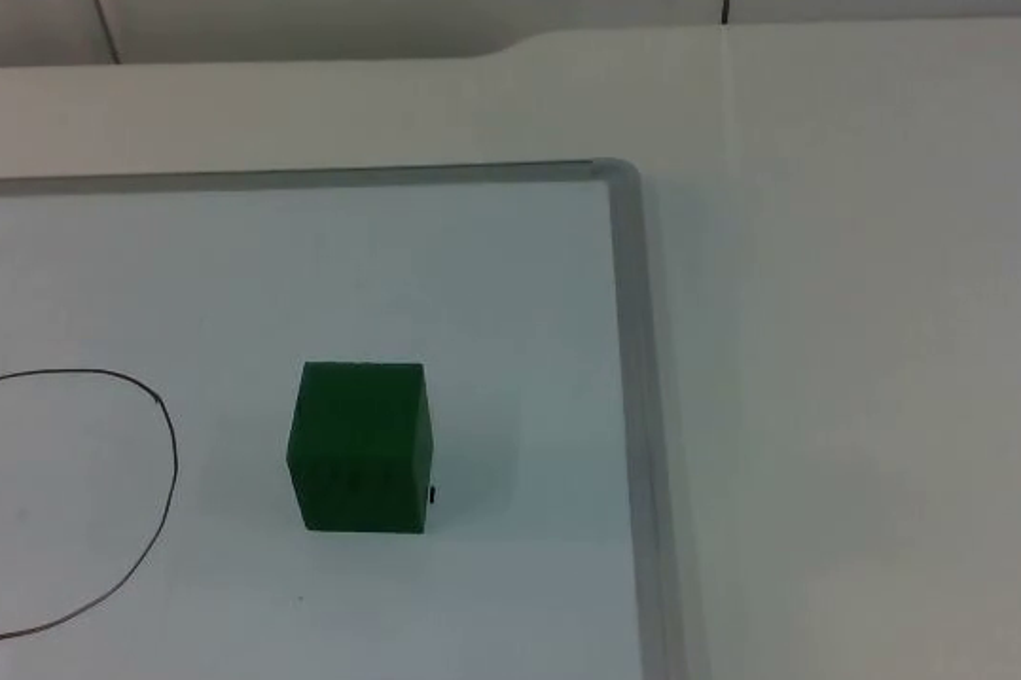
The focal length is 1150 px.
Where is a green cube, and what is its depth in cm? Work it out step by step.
Pixel: (360, 446)
Endpoints: (357, 530), (362, 361)
Size in pixels = sqrt((362 - 357)^2 + (530 - 361)^2) = 169 px
True size ≈ 6.8 cm
Distance = focal length * true size / size in pixels = 1150 * 6.8 / 169 = 46.3 cm
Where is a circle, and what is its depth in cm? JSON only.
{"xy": [169, 474], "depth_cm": 49.6}
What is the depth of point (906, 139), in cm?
61.2
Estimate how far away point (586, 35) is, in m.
0.701
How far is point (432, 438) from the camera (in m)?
0.481
